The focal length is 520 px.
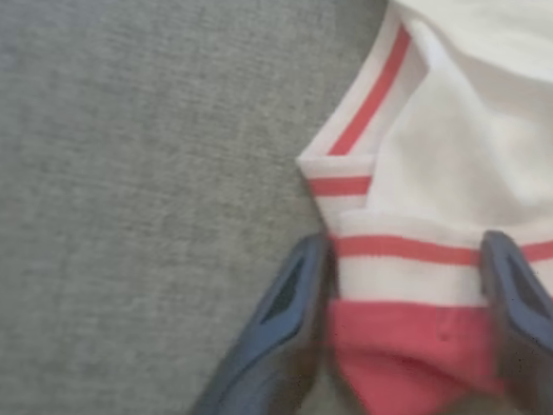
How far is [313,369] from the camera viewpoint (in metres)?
0.08

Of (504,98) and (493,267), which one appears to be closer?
(493,267)

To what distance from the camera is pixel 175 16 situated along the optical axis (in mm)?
111

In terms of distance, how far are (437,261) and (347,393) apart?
3.0 centimetres

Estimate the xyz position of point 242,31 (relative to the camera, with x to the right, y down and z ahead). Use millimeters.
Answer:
(-7, -37, 113)

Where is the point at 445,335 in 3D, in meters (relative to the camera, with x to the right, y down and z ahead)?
(0.031, 0.024, 0.091)

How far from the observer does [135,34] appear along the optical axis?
0.11 metres

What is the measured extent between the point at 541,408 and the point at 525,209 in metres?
0.05

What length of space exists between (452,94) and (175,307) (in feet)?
0.22

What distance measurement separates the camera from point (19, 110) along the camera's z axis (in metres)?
0.10

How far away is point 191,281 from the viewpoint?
0.307 ft

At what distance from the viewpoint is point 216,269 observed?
0.311 ft

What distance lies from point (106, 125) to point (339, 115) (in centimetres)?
4.4

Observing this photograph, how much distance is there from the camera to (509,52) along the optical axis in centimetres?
11.2

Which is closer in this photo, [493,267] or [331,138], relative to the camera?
[493,267]

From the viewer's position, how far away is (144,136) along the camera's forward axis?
10.1 cm

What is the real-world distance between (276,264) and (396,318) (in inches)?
0.95

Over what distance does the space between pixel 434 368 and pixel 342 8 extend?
8.4 cm

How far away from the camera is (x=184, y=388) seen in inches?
3.47

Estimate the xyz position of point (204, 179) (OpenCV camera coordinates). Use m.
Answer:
(-0.012, -0.005, 0.100)
